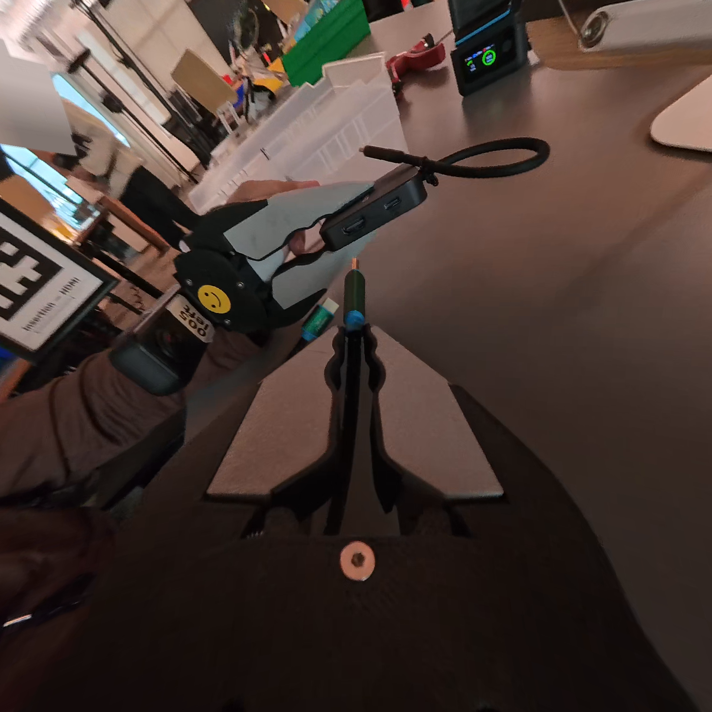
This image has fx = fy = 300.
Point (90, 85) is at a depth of 4.35 m.
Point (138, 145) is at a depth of 4.88 m.
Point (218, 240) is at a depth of 0.20 m.
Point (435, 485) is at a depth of 0.07 m.
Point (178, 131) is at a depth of 3.37 m.
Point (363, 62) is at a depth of 0.32 m.
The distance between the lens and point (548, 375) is 0.16 m.
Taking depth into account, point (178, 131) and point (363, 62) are 4.27 m apart.
